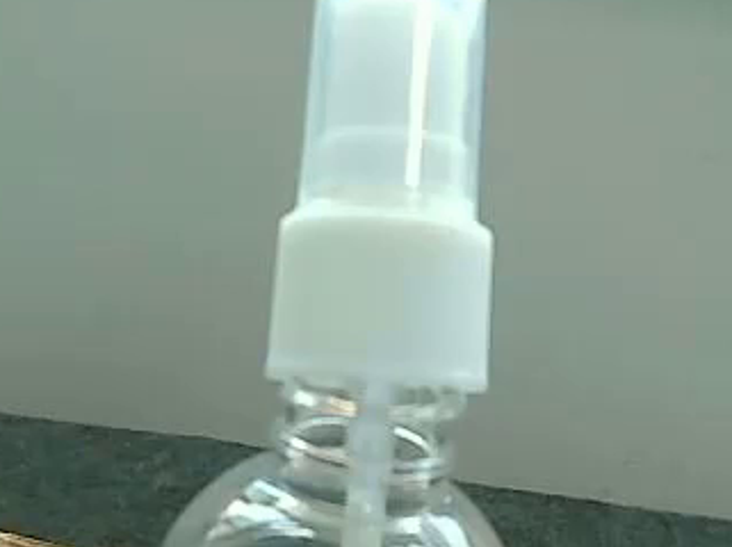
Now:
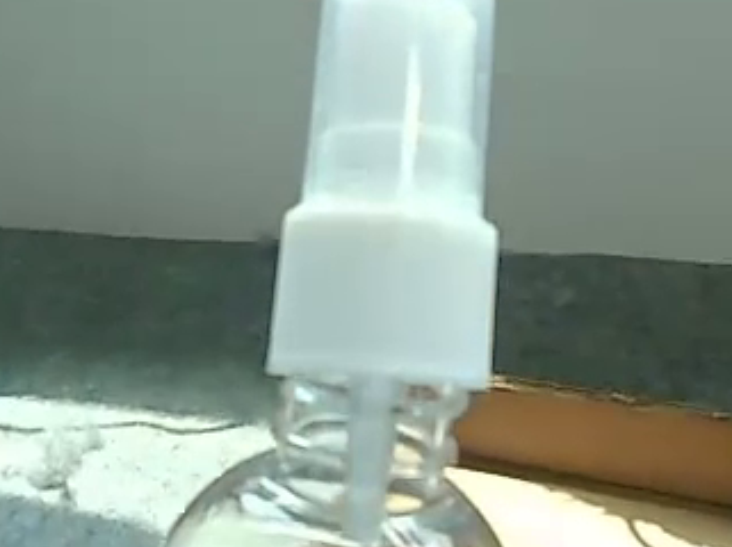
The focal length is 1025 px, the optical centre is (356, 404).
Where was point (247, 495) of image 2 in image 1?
moved
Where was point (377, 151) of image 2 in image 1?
moved
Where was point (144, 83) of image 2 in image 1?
out of view
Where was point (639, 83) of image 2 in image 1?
[257, 265]
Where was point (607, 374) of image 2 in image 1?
out of view
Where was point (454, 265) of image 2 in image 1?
moved
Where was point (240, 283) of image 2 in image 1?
out of view
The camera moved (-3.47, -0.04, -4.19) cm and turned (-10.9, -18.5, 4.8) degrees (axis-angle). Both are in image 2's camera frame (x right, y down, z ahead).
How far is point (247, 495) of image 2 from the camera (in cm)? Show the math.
Same point in image 1: it moved, so can't triangulate
Depth by eye: about 11.5 cm
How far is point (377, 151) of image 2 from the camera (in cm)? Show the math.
Same point in image 1: it moved, so can't triangulate
Depth by eye: about 10.5 cm
